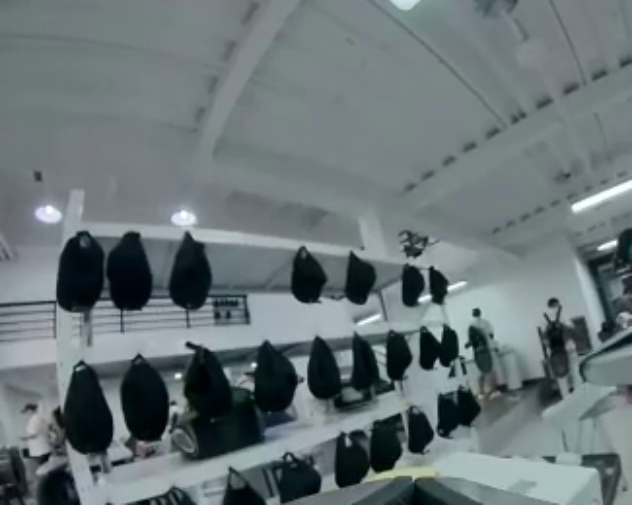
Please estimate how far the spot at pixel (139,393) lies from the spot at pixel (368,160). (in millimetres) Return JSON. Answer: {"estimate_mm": 2328}
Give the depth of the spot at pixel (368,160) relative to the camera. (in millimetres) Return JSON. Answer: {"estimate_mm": 2557}
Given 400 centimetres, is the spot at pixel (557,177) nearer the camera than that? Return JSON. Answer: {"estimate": true}
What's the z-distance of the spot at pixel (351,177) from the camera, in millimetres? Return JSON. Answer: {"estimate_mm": 2695}
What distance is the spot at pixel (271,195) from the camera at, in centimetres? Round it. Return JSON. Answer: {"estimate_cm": 241}
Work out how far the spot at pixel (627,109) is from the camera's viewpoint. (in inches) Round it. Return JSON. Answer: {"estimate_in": 66}
